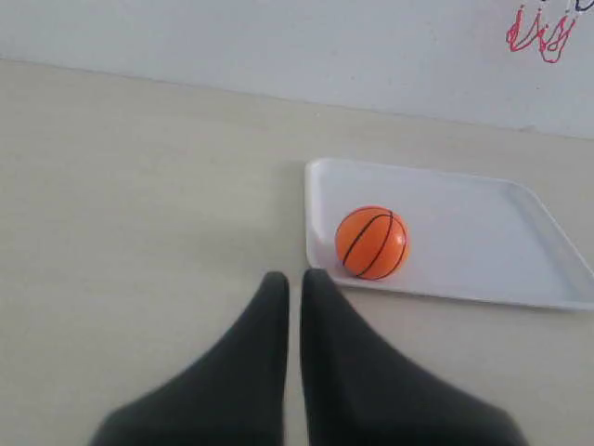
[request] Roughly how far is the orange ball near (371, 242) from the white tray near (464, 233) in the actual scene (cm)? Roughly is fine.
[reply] 15
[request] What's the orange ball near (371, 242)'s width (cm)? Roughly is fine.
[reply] 6
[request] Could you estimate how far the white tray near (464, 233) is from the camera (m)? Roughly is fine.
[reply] 0.45
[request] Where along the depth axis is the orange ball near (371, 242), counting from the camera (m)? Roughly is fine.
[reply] 0.34
